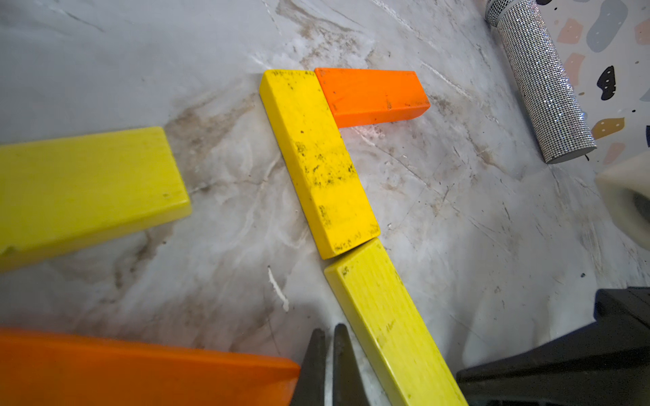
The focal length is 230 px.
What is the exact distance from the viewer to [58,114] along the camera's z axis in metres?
0.082

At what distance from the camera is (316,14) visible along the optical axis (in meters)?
0.159

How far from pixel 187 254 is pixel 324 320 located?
0.205 ft

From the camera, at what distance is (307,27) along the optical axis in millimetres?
152

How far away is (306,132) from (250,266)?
0.062m

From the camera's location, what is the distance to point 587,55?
0.344 metres

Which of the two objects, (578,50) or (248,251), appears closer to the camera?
(248,251)

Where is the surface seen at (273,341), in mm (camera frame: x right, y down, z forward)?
(-19, 49, 91)

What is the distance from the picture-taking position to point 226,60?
0.386 ft

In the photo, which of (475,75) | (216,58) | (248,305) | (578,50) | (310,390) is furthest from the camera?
(578,50)

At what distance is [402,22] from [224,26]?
16.8cm

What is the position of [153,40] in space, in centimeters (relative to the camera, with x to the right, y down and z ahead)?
(-7.6, -7.3, 10.4)

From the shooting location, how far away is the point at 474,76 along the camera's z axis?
0.805 feet

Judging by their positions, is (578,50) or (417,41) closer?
(417,41)

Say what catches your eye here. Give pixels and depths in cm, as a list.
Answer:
- orange plank (370, 96): 13.7 cm

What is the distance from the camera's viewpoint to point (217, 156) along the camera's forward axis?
0.102 meters

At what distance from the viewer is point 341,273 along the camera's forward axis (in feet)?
0.318

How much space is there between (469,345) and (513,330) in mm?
49
